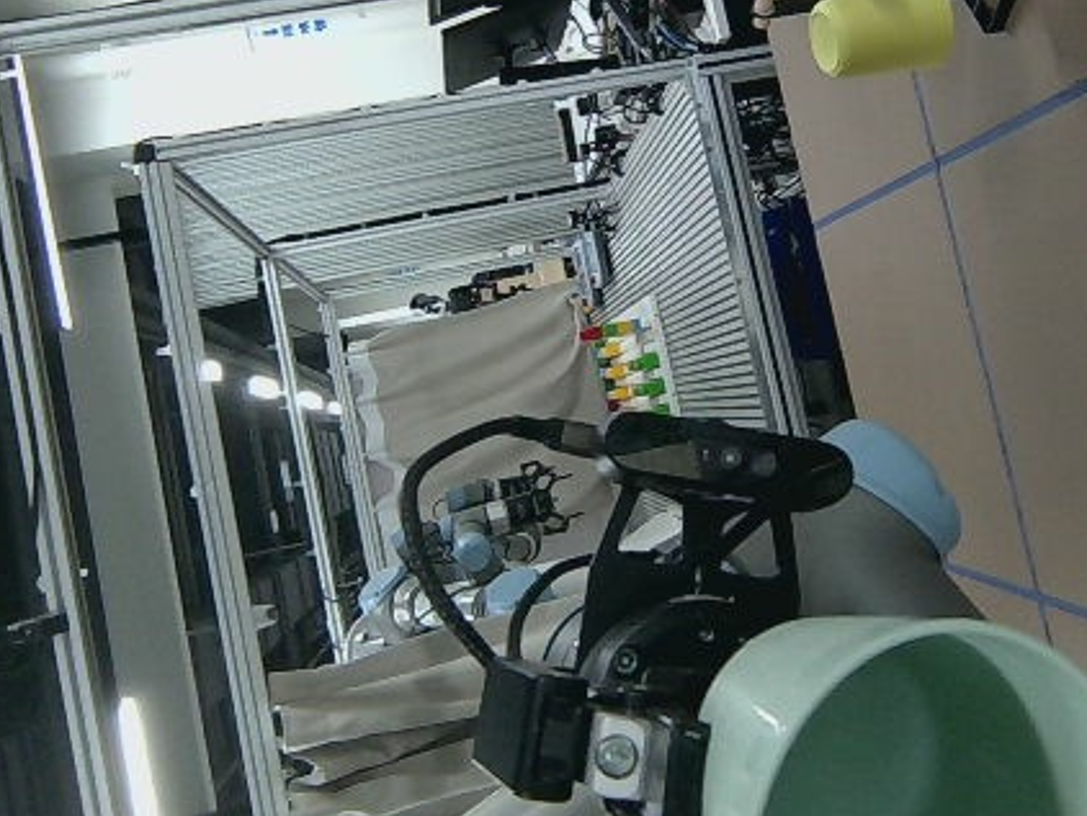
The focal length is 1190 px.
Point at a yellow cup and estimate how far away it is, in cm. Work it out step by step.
Location: (887, 21)
Opposite edges: (809, 30), (952, 12)
Span in the image = √((952 - 809)² + (30 - 12)²) = 144 px
Actual span ≈ 10.1 cm
Depth = focal length × actual span / span in the image = 1190 × 10.1 / 144 = 83.5 cm
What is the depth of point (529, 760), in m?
0.344
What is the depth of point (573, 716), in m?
0.350
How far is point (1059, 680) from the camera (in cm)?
30.0
